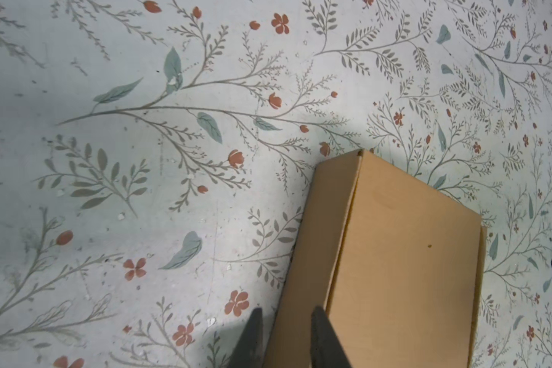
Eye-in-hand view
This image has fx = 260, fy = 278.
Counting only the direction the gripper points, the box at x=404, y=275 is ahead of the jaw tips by 0.059 m.
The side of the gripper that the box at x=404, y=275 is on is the right.
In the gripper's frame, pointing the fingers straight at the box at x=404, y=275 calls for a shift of 0.077 m to the right and 0.041 m down.
